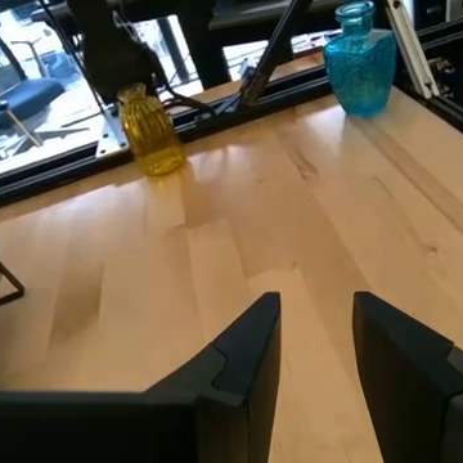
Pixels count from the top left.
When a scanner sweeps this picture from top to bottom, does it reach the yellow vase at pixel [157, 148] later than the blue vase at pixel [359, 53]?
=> Yes
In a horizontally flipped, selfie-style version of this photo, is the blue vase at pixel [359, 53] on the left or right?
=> Left
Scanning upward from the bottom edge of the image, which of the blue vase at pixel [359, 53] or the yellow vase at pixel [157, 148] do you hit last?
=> The blue vase
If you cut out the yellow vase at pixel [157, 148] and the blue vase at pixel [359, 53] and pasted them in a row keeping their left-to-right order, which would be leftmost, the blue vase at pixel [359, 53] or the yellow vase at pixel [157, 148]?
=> The yellow vase
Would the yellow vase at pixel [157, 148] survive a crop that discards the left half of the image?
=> No
